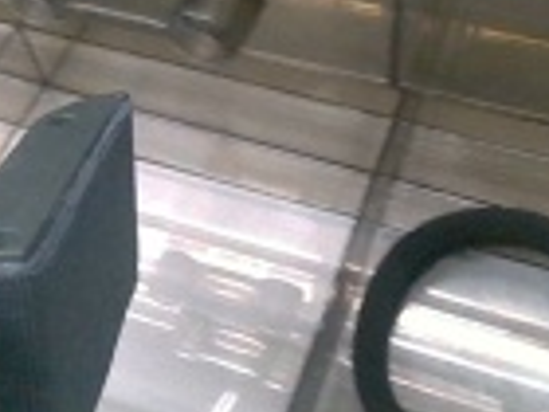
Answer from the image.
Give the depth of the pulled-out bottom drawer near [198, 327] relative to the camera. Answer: I'd estimate 5.6 in.
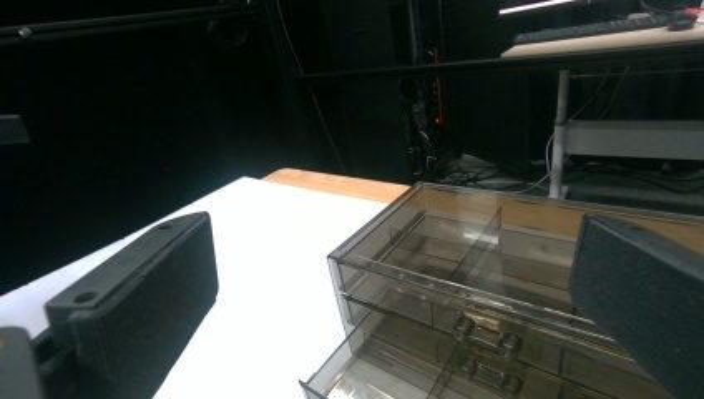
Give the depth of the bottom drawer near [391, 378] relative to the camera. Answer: I'd estimate 10.8 in.
